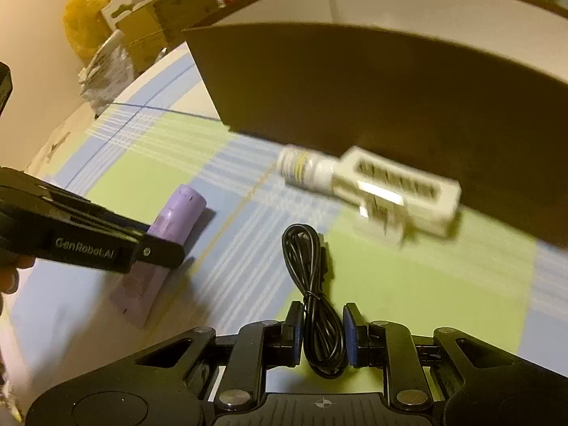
Prompt: in the photo, does the small bottle located at (304, 168) have to go down or up to get to the purple bottle located at (136, 294)?
Response: Down

Prompt: What horizontal direction, left or right, takes the small bottle located at (304, 168) to the purple bottle located at (136, 294) in this picture?
Response: Left

Prompt: Is the 4.7 centimeters opening of the gripper wide enough for the small bottle located at (304, 168)?
Response: Yep

